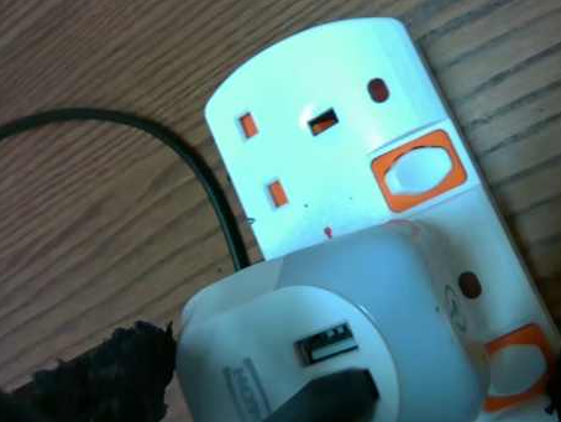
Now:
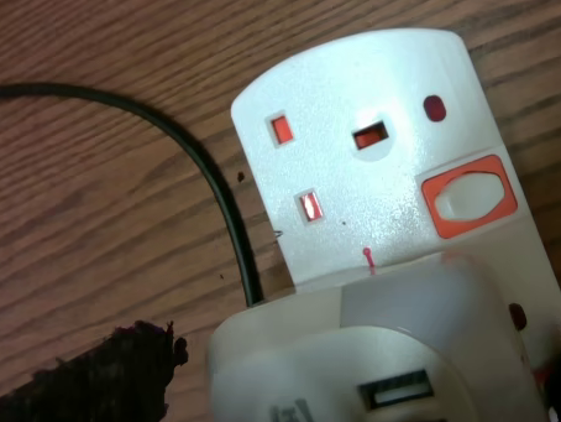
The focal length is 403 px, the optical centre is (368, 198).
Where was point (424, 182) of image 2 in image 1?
[373, 161]
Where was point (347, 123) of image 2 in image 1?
[302, 113]
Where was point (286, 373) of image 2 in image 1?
[234, 334]
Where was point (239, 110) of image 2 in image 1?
[211, 113]
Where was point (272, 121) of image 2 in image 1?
[240, 119]
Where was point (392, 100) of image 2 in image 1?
[338, 87]
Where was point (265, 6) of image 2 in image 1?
[240, 19]
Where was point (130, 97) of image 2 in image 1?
[134, 113]
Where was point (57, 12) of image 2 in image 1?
[73, 47]
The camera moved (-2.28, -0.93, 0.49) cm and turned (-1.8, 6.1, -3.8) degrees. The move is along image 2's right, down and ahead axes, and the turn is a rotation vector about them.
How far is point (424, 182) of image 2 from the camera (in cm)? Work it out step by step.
In image 1: (373, 161)
Lens distortion: small
Without the rotation = (373, 161) rotated by (1.8, -6.1, 3.8) degrees = (333, 147)
Disparity in x = 333 − 424 = -91 px
Pixels from centre = 333 − 368 = -35 px
Depth = (focal length × move right − pixels from centre × move ahead) ÷ disparity = (403 × (-2.28) − (-35) × 0.49) ÷ (-91) = (-918.84 − (-17.15)) ÷ (-91) = -901.69 ÷ (-91) = 9.9 cm
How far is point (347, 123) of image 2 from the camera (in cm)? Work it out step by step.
In image 1: (302, 113)
Lens distortion: small
Without the rotation = (302, 113) rotated by (1.8, -6.1, 3.8) degrees = (263, 92)
Disparity in x = 263 − 347 = -84 px
Pixels from centre = 263 − 368 = -105 px
Depth = (focal length × move right − pixels from centre × move ahead) ÷ disparity = (403 × (-2.28) − (-105) × 0.49) ÷ (-84) = (-918.84 − (-51.45)) ÷ (-84) = -867.39 ÷ (-84) = 10.3 cm
